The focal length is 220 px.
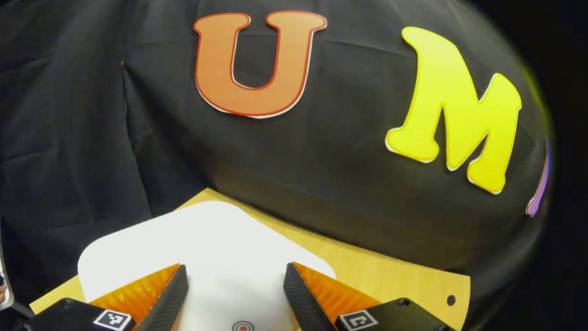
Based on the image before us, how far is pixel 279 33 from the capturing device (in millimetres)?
344

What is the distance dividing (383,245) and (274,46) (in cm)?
57.1

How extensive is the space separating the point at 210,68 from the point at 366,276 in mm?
670

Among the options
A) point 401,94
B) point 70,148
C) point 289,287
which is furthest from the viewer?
point 70,148

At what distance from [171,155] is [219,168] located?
0.581ft

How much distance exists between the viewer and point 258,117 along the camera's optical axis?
41.7cm

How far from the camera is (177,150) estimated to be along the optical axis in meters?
0.528

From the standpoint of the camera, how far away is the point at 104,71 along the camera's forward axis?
15.31 inches

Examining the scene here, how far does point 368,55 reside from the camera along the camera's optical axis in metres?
0.320

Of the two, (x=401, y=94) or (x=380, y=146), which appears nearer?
(x=401, y=94)

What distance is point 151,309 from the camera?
0.064 meters

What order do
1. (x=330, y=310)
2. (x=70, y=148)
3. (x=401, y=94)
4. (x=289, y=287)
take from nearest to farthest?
(x=330, y=310)
(x=289, y=287)
(x=401, y=94)
(x=70, y=148)

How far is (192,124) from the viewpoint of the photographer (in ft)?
1.526

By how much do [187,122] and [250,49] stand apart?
25.2 centimetres

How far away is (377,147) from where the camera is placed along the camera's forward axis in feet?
1.236

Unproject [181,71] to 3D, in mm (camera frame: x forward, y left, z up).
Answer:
(419, 254, 270)

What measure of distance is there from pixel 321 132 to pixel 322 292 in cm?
33.3

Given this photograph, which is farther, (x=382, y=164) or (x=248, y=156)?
(x=248, y=156)

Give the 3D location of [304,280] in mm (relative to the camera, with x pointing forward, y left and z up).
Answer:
(121, -11, -83)

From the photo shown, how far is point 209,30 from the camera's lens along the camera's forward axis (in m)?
0.369

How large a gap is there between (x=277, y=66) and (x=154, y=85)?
0.344 m

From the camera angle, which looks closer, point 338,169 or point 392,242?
point 338,169

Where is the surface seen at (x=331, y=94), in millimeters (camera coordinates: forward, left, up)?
(367, -74, 144)
